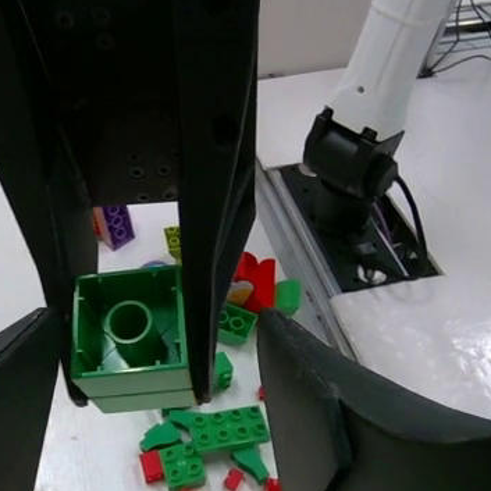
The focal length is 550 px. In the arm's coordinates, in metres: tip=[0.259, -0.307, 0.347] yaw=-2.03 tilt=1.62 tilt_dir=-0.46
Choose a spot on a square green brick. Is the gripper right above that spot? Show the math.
Square green brick: pixel (130, 334)
Going straight down, the gripper lands at: (155, 335)
Gap right in the picture ≈ -0.008 m
Gap up in the picture ≈ 0.005 m
Picture right, in the arm's axes = (cos(yaw), sin(yaw)) = (cos(-2.03), sin(-2.03)) = (-0.443, -0.896)
Picture up, in the arm's axes = (-sin(yaw), cos(yaw)) = (0.896, -0.443)
Move = gap right × picture right + gap up × picture up = -0.008 × (-0.443, -0.896) + 0.005 × (0.896, -0.443) = (0.008, 0.005) m
Goal = tip + move = (0.259, -0.307) + (0.008, 0.005) = (0.267, -0.302) m
Length of the move = √(0.008² + 0.005²) = 0.009 m
Lined up (within 0.02 m)? 0.009 < 0.02, so yes
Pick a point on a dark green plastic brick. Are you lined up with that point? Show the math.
Dark green plastic brick: pixel (234, 429)
Going straight down, the gripper lands at: (155, 335)
Gap right in the picture ≈ 0.047 m
Gap up in the picture ≈ 0.108 m, ignoring height (the point only appears below the landing spot because of the viewpoint)
Picture right, in the arm's axes = (cos(yaw), sin(yaw)) = (cos(-2.03), sin(-2.03)) = (-0.443, -0.896)
Picture up, in the arm's axes = (-sin(yaw), cos(yaw)) = (0.896, -0.443)
Move = gap right × picture right + gap up × picture up = 0.047 × (-0.443, -0.896) + 0.108 × (0.896, -0.443) = (0.076, -0.090) m
Goal = tip + move = (0.259, -0.307) + (0.076, -0.090) = (0.335, -0.397) m
Length of the move = √(0.076² + (-0.090)²) = 0.118 m
Lined up (within 0.02 m)? 0.118 ≥ 0.02, so no
